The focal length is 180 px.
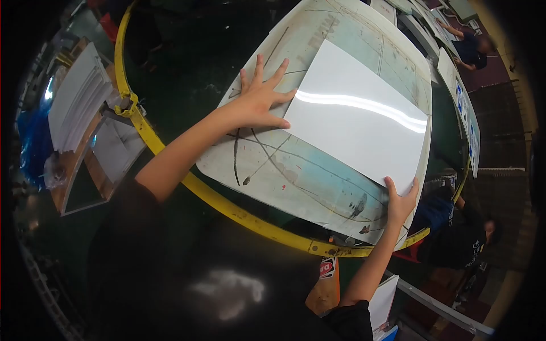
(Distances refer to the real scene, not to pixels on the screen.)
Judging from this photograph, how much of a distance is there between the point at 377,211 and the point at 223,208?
0.391 metres

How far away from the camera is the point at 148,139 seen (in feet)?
1.292

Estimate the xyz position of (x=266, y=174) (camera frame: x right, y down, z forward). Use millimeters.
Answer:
(-18, 1, 311)

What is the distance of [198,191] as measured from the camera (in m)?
0.431

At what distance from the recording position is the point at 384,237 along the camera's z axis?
0.318 m

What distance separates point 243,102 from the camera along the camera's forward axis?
0.240 meters

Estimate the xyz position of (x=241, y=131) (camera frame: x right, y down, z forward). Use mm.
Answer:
(-63, -75, 302)

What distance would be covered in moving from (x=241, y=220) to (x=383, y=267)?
37.9cm

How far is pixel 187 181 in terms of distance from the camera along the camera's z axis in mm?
425

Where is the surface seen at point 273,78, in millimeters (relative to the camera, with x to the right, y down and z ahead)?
(-6, -167, 273)

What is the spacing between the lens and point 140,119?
1.254 feet

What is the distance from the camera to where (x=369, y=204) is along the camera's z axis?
36.0 cm

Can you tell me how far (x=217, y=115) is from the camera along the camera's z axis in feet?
0.736

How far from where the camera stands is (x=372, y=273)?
11.70 inches
